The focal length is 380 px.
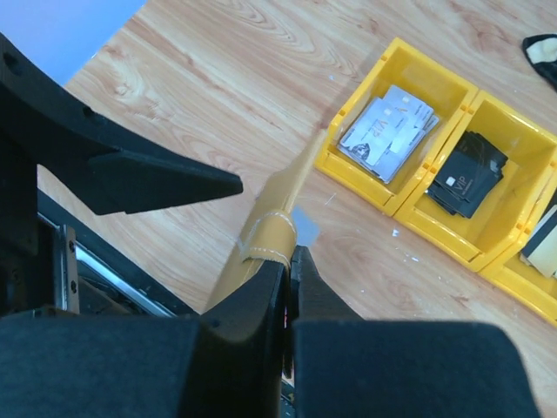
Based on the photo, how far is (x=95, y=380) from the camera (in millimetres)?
32

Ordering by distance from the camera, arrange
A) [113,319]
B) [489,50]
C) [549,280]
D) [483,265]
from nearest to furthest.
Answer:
[113,319] → [483,265] → [549,280] → [489,50]

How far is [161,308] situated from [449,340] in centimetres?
47.3

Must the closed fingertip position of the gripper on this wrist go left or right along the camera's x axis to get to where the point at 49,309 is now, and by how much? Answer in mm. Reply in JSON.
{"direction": "left", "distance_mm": 90}

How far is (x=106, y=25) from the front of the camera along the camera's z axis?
1.822 feet

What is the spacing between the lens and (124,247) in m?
0.482

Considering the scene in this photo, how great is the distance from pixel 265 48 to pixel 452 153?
297mm

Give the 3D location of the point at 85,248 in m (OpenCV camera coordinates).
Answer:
(-0.239, 0.049, 0.486)

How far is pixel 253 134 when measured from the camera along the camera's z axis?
506 mm

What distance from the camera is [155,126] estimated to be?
1.685 feet

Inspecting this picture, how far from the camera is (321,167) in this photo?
459 mm

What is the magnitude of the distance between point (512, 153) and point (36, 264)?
0.514 m

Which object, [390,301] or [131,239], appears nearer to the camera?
[390,301]

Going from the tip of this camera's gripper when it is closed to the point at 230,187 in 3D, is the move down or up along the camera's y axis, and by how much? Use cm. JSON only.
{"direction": "up", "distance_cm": 3.0}

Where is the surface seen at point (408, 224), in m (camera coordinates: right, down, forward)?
(0.157, 0.018, 0.440)

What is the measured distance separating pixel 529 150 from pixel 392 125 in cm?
17.1

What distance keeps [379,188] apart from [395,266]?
0.342ft

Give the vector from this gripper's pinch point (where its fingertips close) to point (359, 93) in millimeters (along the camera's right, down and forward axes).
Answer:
(88, -153, 278)

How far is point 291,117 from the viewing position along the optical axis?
0.509 metres

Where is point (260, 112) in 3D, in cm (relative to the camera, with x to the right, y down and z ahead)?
(-2.3, -13.1, 51.2)

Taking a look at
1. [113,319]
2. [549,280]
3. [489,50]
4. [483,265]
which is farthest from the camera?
[489,50]

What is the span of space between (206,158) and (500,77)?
430 mm

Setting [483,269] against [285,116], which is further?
[285,116]

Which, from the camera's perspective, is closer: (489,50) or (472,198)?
(472,198)

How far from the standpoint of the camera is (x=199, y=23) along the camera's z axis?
0.544m

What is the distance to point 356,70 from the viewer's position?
0.520 m

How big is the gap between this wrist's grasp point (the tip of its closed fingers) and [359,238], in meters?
0.337
